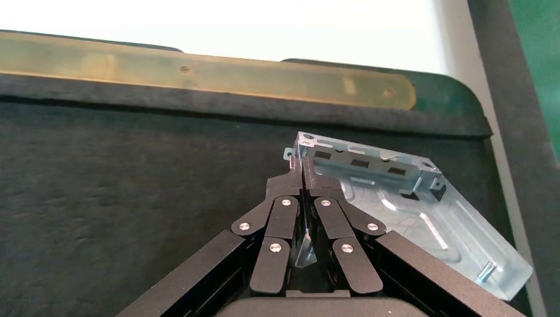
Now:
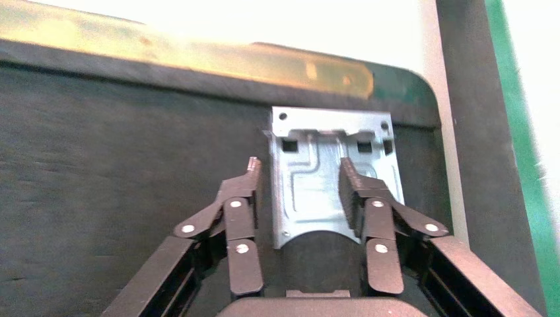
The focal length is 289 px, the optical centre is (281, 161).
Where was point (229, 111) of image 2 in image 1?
[271, 133]
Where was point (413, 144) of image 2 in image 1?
[463, 157]
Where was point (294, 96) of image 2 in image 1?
[336, 114]
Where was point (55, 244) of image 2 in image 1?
[110, 281]
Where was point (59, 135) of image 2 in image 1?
[107, 169]
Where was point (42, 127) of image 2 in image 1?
[91, 162]
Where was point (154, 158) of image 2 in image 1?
[200, 187]
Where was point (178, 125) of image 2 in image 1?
[221, 152]
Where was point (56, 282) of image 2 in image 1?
out of view
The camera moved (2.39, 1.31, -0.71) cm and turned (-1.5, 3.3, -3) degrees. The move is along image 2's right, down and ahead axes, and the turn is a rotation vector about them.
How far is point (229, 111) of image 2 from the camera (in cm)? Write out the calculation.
In image 1: (271, 133)
Lens distortion: small
Without the rotation = (271, 133) rotated by (1.5, -3.3, 3) degrees = (256, 124)
Shift in x = 256 - 229 = 27 px
Pixels from centre = 256 - 281 = -25 px
Depth = (focal length * move right - pixels from centre * move ahead) / shift = (289 * 2.39 - (-25) * (-0.71)) / 27 = (690.71 - 17.75) / 27 = 672.96 / 27 = 24.9 cm
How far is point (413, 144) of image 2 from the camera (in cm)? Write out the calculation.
In image 1: (463, 157)
Lens distortion: small
Without the rotation = (463, 157) rotated by (1.5, -3.3, 3) degrees = (441, 158)
Shift in x = 441 - 413 = 28 px
Pixels from centre = 441 - 281 = 160 px
Depth = (focal length * move right - pixels from centre * move ahead) / shift = (289 * 2.39 - 160 * (-0.71)) / 28 = (690.71 - (-113.6)) / 28 = 804.31 / 28 = 28.7 cm
